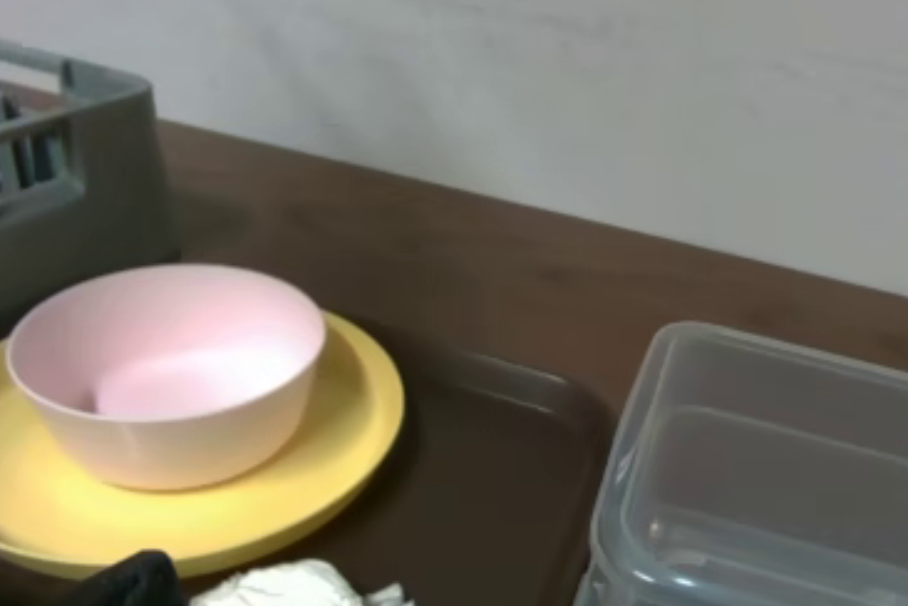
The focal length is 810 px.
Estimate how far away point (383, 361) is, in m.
0.378
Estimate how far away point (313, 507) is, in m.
0.297
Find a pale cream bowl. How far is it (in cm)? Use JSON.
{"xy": [162, 358], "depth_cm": 36.5}
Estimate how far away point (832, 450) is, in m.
0.302
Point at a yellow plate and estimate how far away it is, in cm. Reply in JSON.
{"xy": [8, 488], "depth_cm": 30.3}
